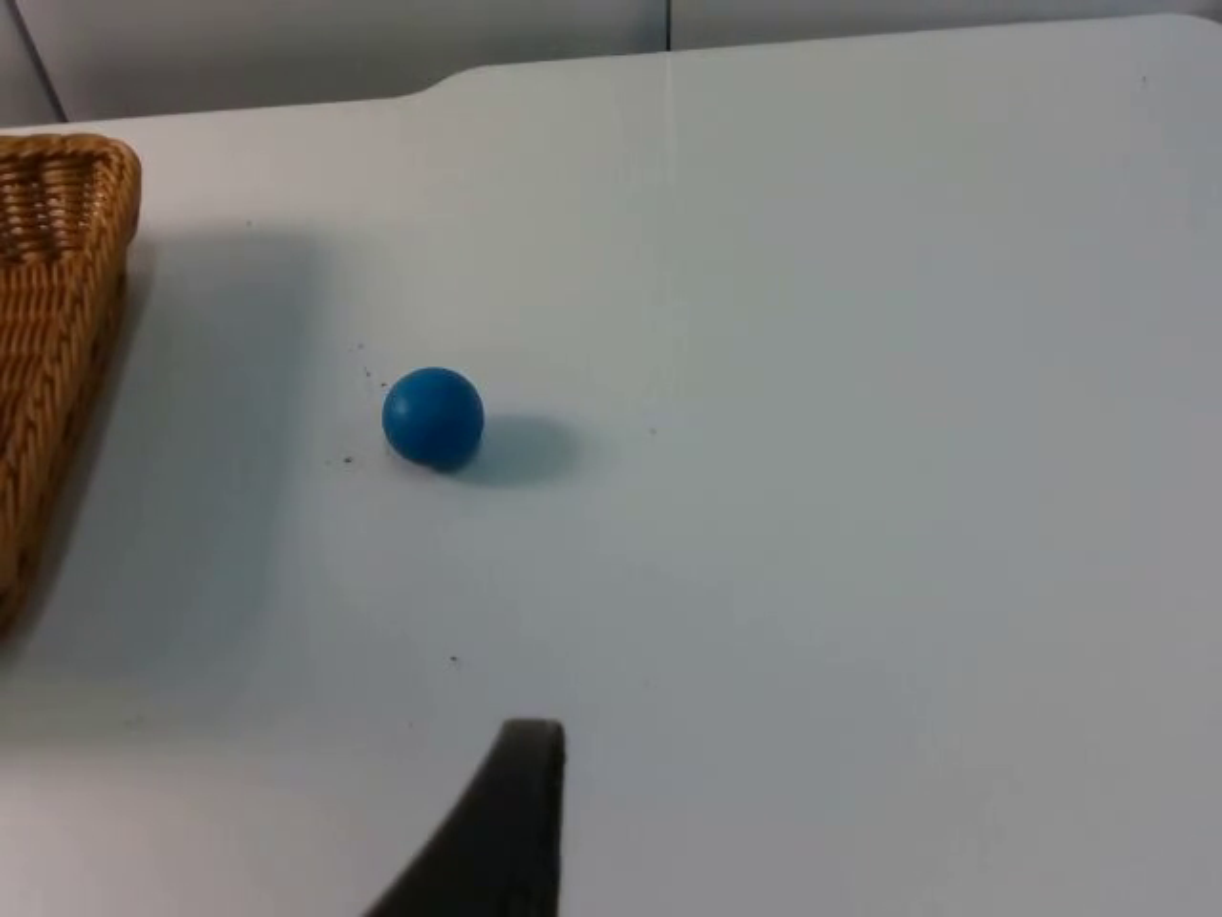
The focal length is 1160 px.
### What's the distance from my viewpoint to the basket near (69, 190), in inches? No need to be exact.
The camera is 22 inches from the basket near (69, 190).

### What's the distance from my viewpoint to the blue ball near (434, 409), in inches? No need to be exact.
The camera is 18 inches from the blue ball near (434, 409).

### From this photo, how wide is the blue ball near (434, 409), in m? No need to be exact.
I'd estimate 0.04 meters.

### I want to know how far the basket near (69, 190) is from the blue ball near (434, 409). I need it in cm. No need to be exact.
Approximately 23 centimeters.

